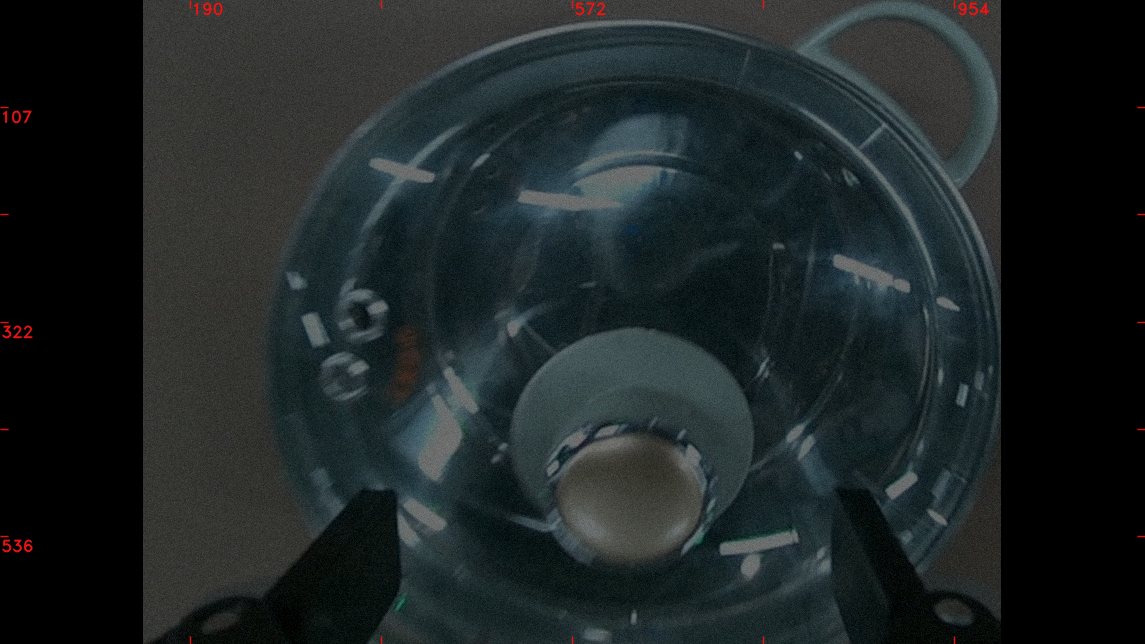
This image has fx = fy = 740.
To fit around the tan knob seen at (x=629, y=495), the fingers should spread 1.4 inches.
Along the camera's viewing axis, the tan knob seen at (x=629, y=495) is 7.0 inches out.
